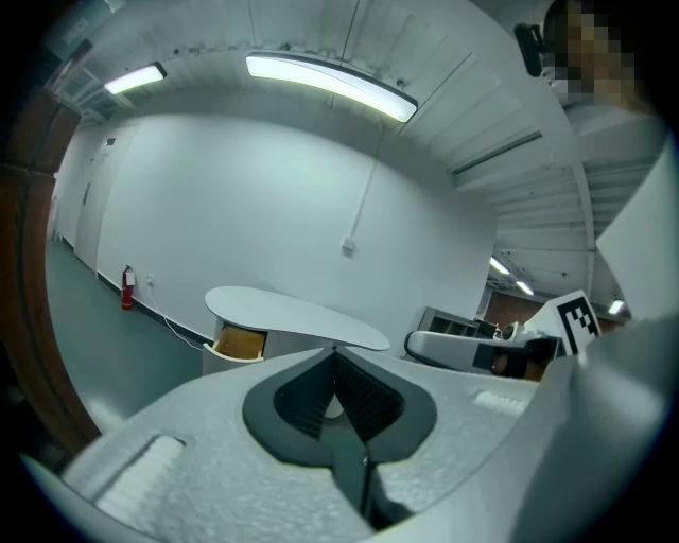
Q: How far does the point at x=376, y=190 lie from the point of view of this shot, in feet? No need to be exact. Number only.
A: 4
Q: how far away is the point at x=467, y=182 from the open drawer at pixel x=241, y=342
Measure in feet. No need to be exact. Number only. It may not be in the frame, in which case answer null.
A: 8
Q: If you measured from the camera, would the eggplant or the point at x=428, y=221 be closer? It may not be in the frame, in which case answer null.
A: null
